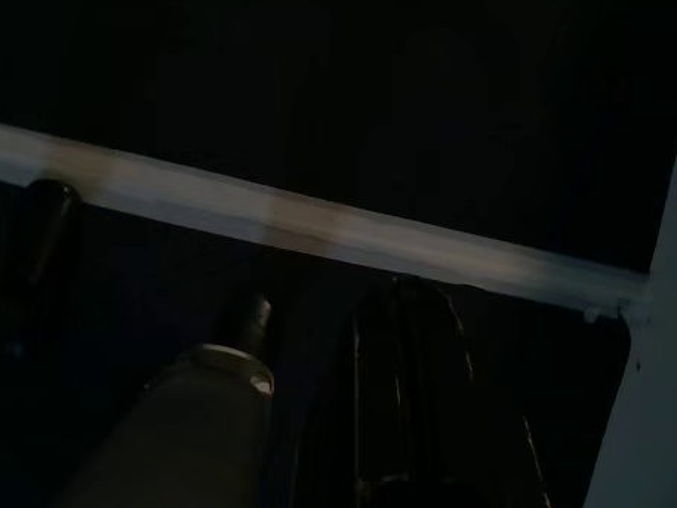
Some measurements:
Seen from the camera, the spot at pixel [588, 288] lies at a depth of 25.4 in.
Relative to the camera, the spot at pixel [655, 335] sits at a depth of 25.9 in.
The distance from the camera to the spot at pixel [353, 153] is 24.5 in.
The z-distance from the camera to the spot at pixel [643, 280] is 25.8 in.
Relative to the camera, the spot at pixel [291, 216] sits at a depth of 24.4 in.
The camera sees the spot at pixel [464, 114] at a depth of 24.7 in.
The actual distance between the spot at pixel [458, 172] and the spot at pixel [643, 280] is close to 9.4 in.
